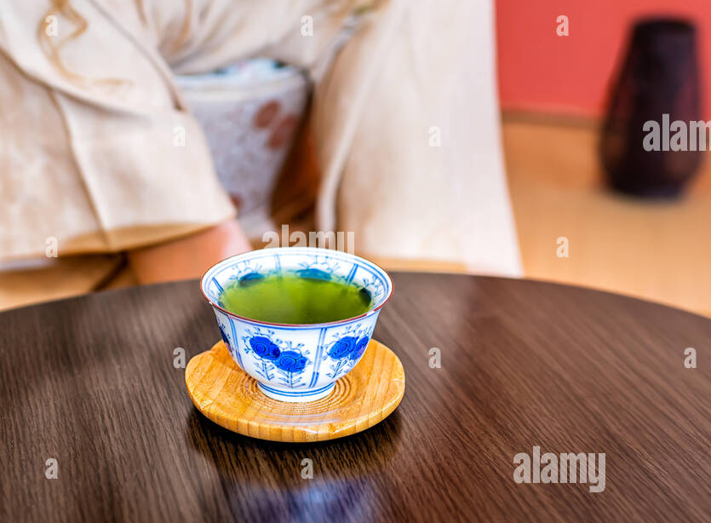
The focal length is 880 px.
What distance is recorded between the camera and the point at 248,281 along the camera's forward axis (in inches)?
23.4

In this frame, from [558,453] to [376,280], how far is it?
0.53 feet

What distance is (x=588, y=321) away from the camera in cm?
76

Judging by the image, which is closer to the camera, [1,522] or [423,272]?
[1,522]

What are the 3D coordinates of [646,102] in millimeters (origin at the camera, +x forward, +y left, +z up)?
(1643, -530, 289)

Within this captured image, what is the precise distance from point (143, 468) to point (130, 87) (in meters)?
0.60

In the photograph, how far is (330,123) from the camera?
1.21 m

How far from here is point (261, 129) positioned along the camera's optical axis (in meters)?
1.22

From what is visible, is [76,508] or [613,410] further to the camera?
[613,410]

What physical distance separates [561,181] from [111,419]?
1.37 metres

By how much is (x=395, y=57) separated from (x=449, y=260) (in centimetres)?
29

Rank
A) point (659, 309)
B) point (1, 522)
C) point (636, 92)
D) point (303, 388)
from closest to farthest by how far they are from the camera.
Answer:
point (1, 522)
point (303, 388)
point (659, 309)
point (636, 92)

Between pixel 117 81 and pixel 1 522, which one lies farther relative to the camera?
pixel 117 81

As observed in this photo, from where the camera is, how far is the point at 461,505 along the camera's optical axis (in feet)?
1.64

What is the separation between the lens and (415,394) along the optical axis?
62 cm

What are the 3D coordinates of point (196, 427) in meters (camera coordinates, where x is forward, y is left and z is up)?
(0.56, 0.10, -0.11)

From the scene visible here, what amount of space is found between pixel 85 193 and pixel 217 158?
0.24 metres

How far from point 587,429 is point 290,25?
0.76 meters

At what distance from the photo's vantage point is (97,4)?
0.99 m

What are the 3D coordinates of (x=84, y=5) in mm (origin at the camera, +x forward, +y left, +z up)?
(991, 308, 291)

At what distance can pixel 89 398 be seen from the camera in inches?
23.3

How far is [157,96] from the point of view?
102 cm

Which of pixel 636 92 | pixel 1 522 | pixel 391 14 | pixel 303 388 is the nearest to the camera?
pixel 1 522
